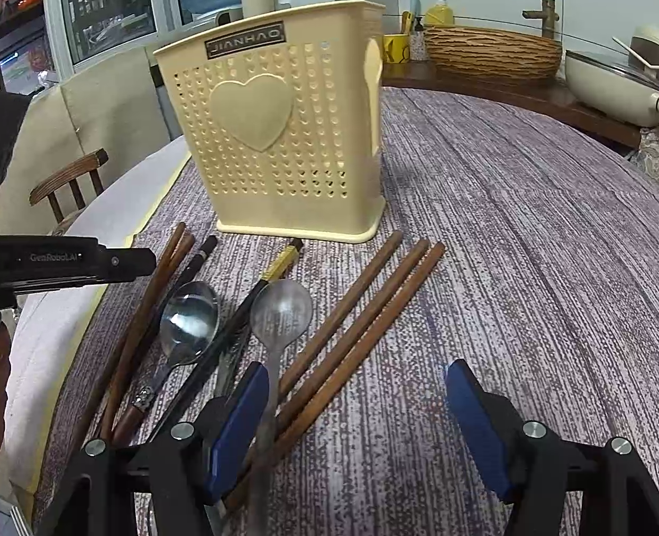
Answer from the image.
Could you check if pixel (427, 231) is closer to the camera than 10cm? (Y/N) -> N
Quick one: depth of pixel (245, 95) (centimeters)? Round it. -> 17cm
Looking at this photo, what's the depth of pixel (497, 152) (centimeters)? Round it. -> 32cm
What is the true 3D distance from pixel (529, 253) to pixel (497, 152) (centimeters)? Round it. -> 18cm
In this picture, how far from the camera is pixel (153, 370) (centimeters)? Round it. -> 17cm
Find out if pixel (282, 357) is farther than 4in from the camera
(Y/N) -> Y
